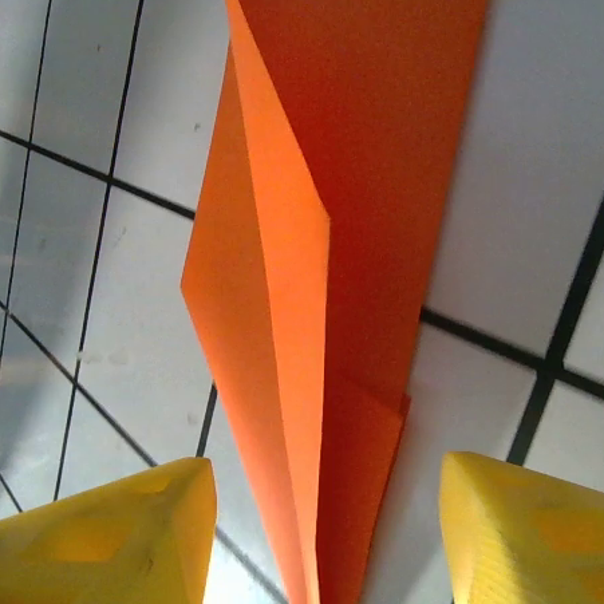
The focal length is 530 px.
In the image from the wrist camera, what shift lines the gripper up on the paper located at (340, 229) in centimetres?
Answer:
0.5 centimetres right, 2.2 centimetres up
